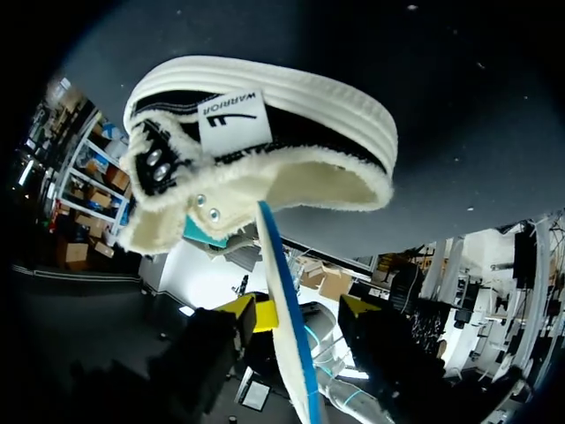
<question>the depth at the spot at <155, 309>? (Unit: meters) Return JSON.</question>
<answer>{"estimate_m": 2.9}</answer>
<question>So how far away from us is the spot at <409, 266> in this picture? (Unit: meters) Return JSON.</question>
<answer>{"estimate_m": 2.1}</answer>
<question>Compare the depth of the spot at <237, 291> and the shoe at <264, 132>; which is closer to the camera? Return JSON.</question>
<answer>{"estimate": "shoe at <264, 132>"}</answer>
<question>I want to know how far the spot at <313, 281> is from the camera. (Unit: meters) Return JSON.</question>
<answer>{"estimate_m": 1.8}</answer>
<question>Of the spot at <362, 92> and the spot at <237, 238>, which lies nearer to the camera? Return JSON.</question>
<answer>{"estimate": "spot at <362, 92>"}</answer>
